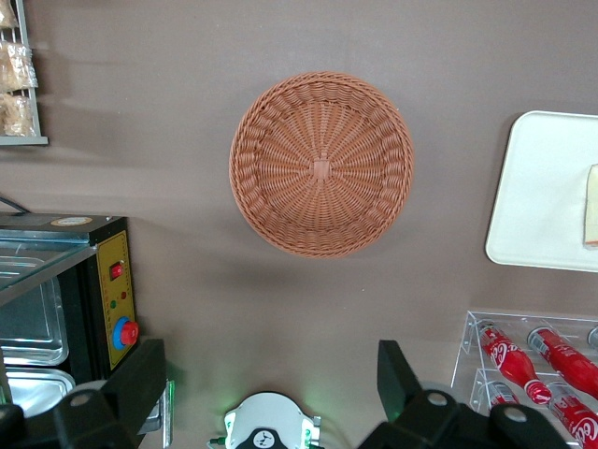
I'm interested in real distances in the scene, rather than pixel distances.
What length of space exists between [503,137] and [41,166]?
811 millimetres

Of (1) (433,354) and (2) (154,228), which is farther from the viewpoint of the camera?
(1) (433,354)

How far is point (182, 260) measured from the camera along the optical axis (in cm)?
68.8

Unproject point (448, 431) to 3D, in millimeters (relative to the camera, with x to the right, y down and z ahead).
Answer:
(38, 52, 93)

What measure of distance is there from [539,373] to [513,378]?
123 mm

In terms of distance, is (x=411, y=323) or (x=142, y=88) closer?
(x=142, y=88)

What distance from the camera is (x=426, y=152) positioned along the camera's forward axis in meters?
0.618

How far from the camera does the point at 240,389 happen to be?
0.760 meters

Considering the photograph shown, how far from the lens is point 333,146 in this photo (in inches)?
23.97

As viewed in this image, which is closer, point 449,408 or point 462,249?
point 449,408

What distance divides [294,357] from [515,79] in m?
0.636

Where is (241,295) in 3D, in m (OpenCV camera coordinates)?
(-0.116, 0.127, 0.702)

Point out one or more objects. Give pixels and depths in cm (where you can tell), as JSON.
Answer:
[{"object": "basket", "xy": [322, 164], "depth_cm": 61.6}, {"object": "tray", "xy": [537, 187], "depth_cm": 62.2}, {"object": "sandwich", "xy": [590, 205]}]

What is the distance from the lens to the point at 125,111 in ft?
2.035

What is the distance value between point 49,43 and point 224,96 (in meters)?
0.299

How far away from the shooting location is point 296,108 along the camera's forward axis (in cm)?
59.2

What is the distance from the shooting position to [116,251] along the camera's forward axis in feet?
2.069

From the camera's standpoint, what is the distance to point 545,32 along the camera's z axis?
562 millimetres
